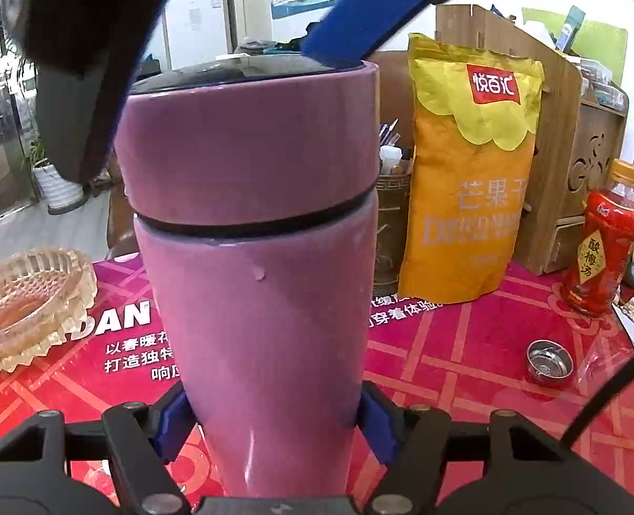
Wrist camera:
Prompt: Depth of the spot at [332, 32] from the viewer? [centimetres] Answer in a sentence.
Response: The range from the camera to the spot at [332, 32] is 10.0 cm.

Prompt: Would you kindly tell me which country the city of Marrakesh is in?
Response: Marrakesh is in Morocco.

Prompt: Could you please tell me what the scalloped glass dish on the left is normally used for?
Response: A dish like that is normally used as an ashtray or for holding small items.

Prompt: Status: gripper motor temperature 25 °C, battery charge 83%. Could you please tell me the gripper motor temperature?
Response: It is 25 °C.

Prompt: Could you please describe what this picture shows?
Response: A gripper is around a pink tumbler with a dark lid, above a table with a red patterned cover that also holds a yellow-orange pouch, a scalloped glass dish, a jar with a red label and a small metal cup.

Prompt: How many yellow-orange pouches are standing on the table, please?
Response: Just one.

